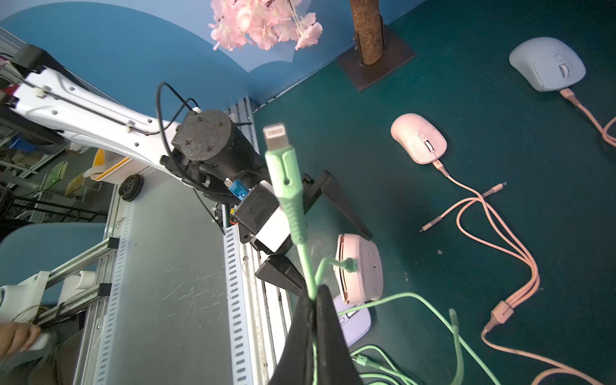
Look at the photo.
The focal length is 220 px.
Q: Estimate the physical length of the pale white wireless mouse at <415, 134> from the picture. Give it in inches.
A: around 4.0 inches
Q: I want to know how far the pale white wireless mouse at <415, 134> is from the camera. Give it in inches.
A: around 15.1 inches
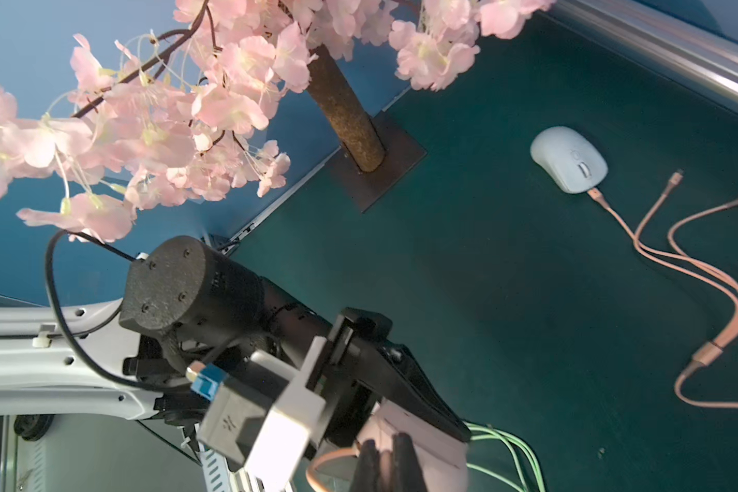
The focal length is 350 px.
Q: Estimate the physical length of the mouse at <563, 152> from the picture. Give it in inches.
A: around 4.0 inches
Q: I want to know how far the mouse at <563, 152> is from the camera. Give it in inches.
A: around 18.3 inches
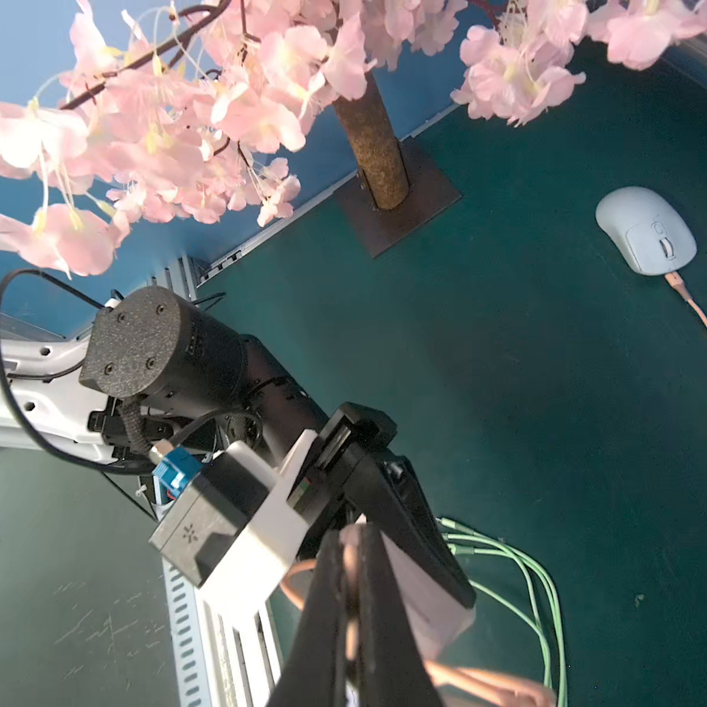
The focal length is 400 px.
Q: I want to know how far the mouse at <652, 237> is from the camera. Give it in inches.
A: around 16.1 inches
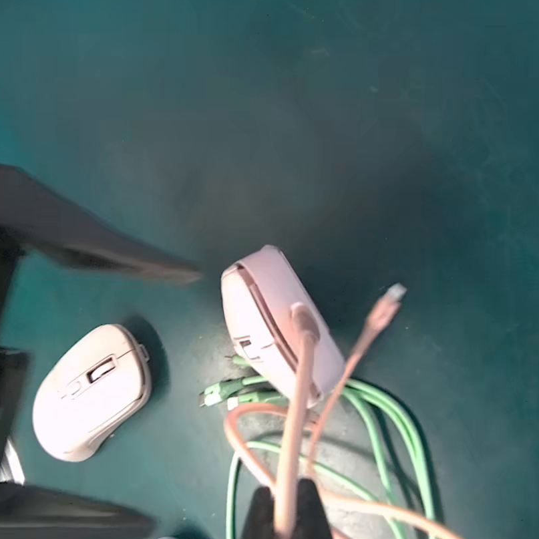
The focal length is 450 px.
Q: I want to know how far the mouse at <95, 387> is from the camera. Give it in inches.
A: around 11.6 inches
